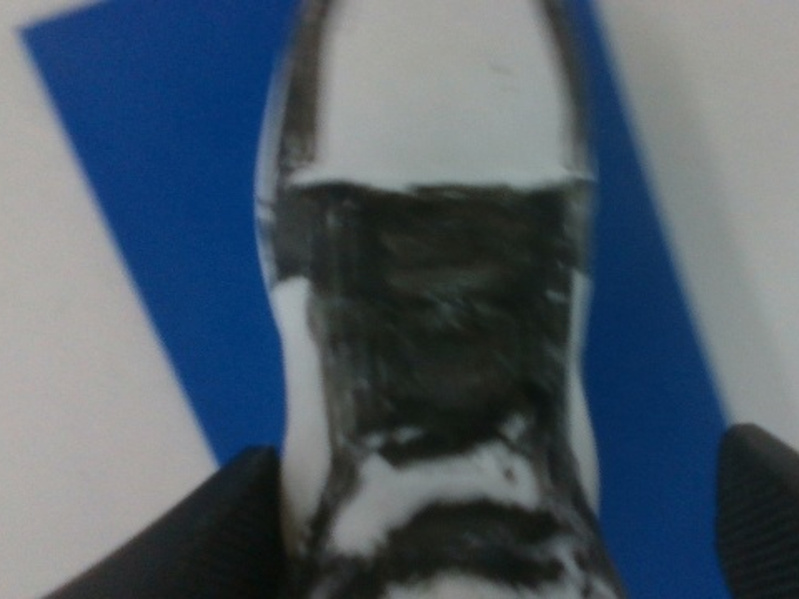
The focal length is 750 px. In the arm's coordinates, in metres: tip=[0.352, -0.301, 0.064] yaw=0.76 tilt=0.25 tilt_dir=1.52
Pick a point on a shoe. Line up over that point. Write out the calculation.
Shoe: pixel (430, 300)
Spot straight below the gripper: (512, 495)
Error right in the picture: about -0.014 m
Error up in the picture: about 0.035 m
Picture right, in the arm's axes = (cos(yaw), sin(yaw)) = (cos(0.76), sin(0.76)) = (0.725, 0.689)
Picture up, in the arm's axes = (-sin(yaw), cos(yaw)) = (-0.689, 0.725)
Move = error right * picture right + error up * picture up = -0.014 * (0.725, 0.689) + 0.035 * (-0.689, 0.725) = (-0.034, 0.016) m
Target = tip + move = (0.352, -0.301) + (-0.034, 0.016) = (0.318, -0.285) m
Distance to move = sqrt((-0.034)^2 + 0.016^2) = 0.038 m
Lined up before the move (within 0.02 m)? 0.038 >= 0.02, so no
